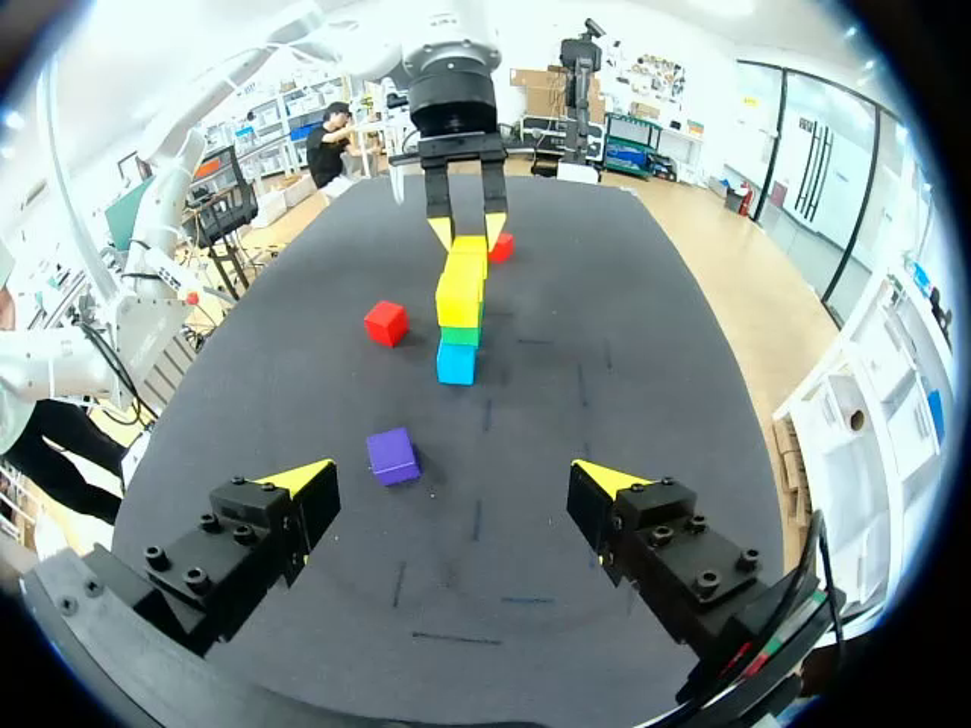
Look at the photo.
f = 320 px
Operator: Could you work out how the green cube located at (x=452, y=334) must move to reach the red cube located at (x=386, y=322), in terms of the camera's left/right, up/down and forward/back? Give it in cm.
Robot: left 6.5 cm, up 1.4 cm, forward 3.9 cm
Operator: Please state whether the red cube located at (x=386, y=322) is down or up from the purple cube located at (x=389, y=448) in the image frame.
Robot: up
Operator: Assess: is the red cube located at (x=386, y=322) narrow enough for a finger spread of 10 cm?
Robot: yes
